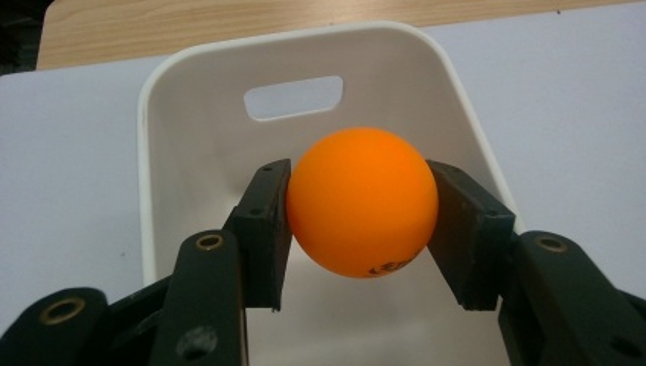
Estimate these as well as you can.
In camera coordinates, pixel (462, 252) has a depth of 3 inches.
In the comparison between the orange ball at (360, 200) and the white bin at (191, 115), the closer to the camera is the orange ball.
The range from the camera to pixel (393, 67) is 5 inches.
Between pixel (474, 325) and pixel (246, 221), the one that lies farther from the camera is pixel (474, 325).
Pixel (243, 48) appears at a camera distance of 4 inches.
